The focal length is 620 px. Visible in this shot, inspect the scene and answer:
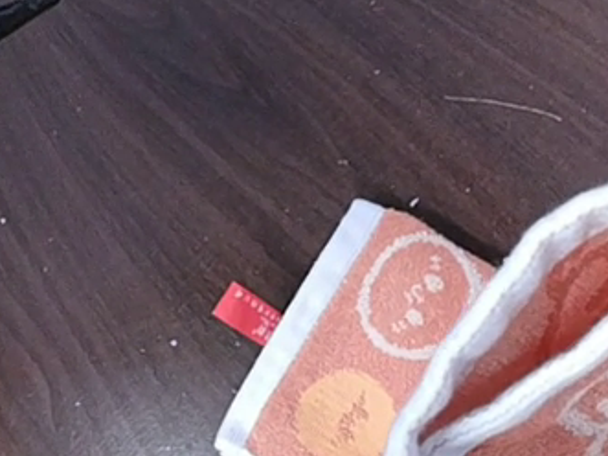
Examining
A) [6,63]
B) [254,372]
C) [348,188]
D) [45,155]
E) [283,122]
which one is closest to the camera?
[254,372]

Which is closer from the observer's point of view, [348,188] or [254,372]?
[254,372]

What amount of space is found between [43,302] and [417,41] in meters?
0.236

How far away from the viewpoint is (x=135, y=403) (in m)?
0.278

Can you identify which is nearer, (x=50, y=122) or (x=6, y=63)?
(x=50, y=122)

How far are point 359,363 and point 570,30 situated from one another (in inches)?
7.36

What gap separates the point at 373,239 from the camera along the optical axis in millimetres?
252

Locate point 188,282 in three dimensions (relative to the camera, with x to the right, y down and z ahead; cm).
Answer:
(-5.4, 2.5, 29.0)

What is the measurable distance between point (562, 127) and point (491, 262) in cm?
7.1

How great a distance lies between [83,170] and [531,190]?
0.767 ft

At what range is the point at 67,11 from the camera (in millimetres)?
384

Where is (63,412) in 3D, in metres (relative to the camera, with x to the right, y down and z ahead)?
(-0.121, 0.092, 0.288)

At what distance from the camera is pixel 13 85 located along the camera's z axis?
14.82 inches

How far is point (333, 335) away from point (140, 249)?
113 mm

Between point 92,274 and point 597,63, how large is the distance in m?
0.270

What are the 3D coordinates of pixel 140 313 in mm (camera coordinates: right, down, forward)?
(-79, 41, 292)

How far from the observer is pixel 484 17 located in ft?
0.950

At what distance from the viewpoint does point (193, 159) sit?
0.312 m

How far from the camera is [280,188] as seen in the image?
11.46 inches

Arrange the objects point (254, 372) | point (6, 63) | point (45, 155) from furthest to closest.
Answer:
1. point (6, 63)
2. point (45, 155)
3. point (254, 372)

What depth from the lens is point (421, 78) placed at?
0.946ft

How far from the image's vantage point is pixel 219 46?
0.332 metres

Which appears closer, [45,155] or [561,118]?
[561,118]
